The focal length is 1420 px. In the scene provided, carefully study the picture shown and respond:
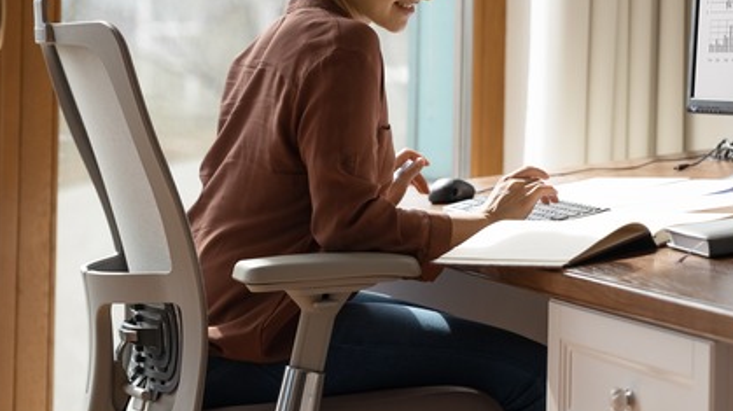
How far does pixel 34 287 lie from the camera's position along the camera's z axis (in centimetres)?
250

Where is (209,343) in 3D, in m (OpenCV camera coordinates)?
(-0.18, 0.16, 1.63)

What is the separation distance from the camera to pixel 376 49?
168cm

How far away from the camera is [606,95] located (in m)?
2.80

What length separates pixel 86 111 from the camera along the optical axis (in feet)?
5.38

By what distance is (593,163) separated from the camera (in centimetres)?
270

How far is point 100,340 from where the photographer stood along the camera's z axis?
166cm

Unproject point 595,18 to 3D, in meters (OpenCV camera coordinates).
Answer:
(0.45, -0.37, 2.78)

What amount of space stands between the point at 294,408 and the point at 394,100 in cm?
142

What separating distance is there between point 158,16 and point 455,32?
2.16 feet

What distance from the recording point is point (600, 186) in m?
2.15

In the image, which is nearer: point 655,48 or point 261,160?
point 261,160

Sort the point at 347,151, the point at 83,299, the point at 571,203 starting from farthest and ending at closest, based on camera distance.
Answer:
1. the point at 83,299
2. the point at 571,203
3. the point at 347,151

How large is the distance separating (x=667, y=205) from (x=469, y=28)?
1.15m

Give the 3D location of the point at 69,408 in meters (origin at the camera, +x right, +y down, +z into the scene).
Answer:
(-0.53, 0.36, 2.59)

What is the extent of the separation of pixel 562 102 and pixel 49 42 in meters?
1.38

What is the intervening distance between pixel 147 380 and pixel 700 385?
2.20 feet

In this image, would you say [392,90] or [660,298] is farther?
[392,90]

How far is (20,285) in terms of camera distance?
248 centimetres

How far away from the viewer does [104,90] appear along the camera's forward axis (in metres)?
1.56

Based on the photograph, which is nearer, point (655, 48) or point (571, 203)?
point (571, 203)

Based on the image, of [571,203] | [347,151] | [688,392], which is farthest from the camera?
[571,203]

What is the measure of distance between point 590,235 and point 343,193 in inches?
11.0
